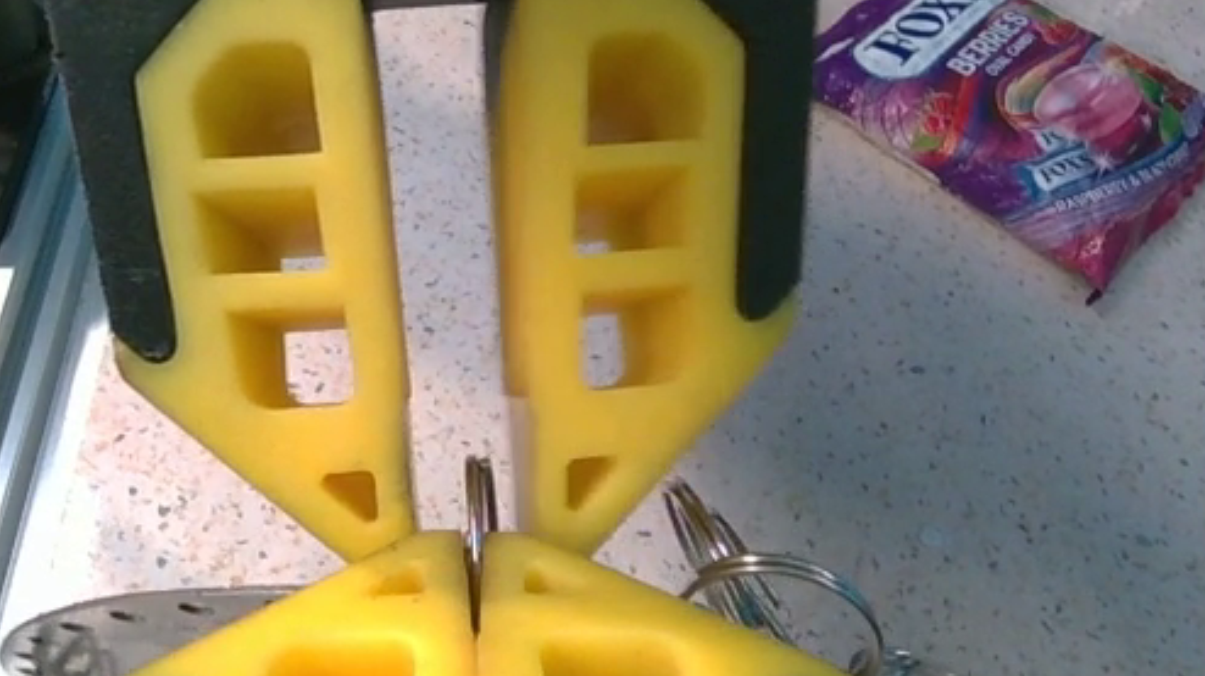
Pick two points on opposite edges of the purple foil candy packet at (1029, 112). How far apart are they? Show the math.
Physical span ≈ 16.1 cm
Opposite edges: (862, 3), (1177, 209)
Span in pixels = √((1177 - 862)² + (209 - 3)²) = 376 px
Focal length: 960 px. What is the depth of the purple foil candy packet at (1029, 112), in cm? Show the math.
Depth = focal length × physical span / span in pixels = 960 × 16.1 / 376 = 41.1 cm
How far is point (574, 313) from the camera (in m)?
0.090
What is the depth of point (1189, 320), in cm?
36.7
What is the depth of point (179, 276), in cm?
8.7
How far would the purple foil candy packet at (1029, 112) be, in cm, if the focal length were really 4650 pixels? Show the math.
Depth = focal length × physical span / span in pixels = 4650 × 16.1 / 376 = 199.1 cm
